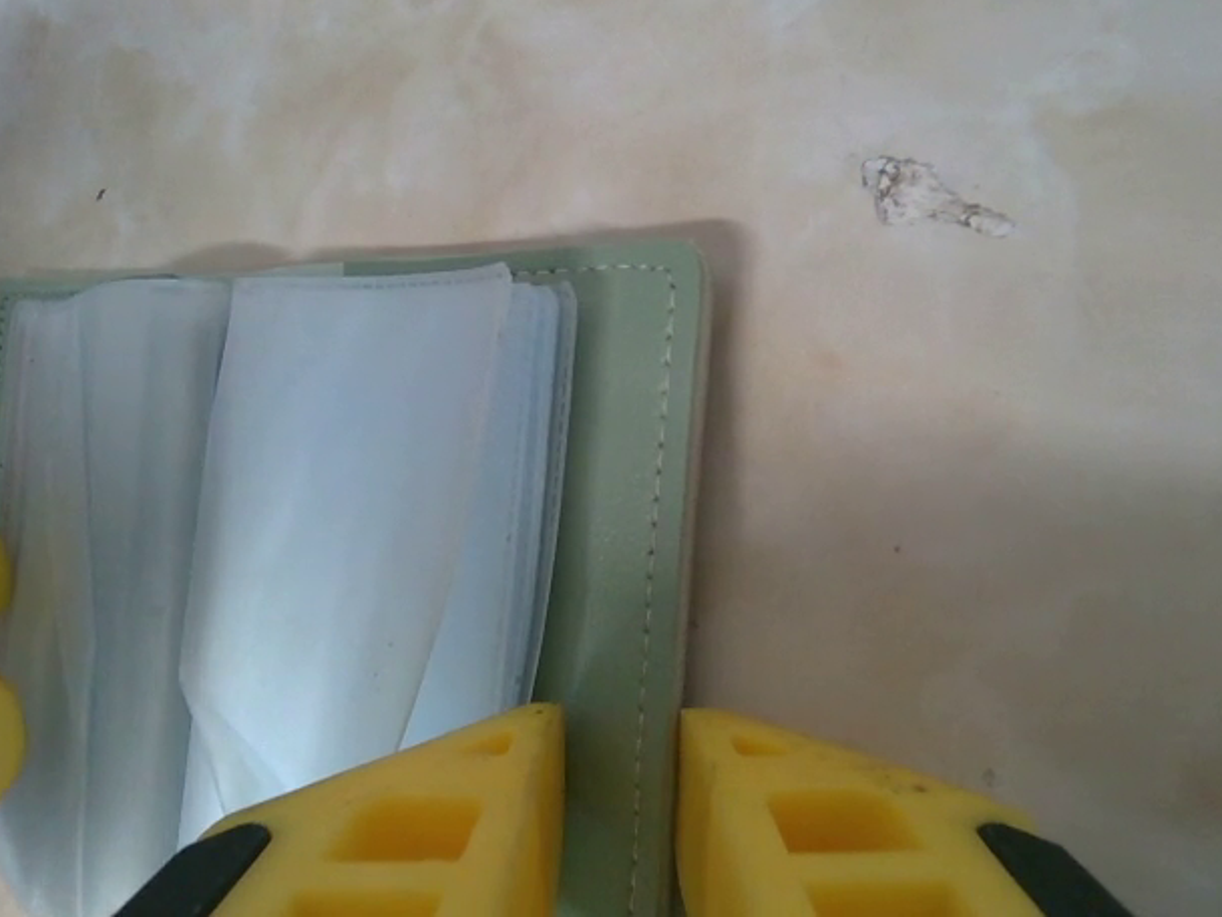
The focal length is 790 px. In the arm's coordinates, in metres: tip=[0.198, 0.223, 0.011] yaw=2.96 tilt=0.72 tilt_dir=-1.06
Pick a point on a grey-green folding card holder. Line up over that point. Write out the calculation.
Grey-green folding card holder: pixel (618, 596)
Spot straight below the gripper: (626, 741)
Gap right in the picture ~ 0.001 m
Gap up in the picture ~ 0.017 m
Picture right, in the arm's axes = (cos(yaw), sin(yaw)) = (cos(2.96), sin(2.96)) = (-0.984, 0.181)
Picture up, in the arm's axes = (-sin(yaw), cos(yaw)) = (-0.181, -0.984)
Move = gap right * picture right + gap up * picture up = 0.001 * (-0.984, 0.181) + 0.017 * (-0.181, -0.984) = (-0.004, -0.017) m
Goal = tip + move = (0.198, 0.223) + (-0.004, -0.017) = (0.194, 0.206) m
Distance to move = sqrt((-0.004)**2 + (-0.017)**2) = 0.017 m
Lined up before moving (within 0.02 m)? 0.017 < 0.02, so yes
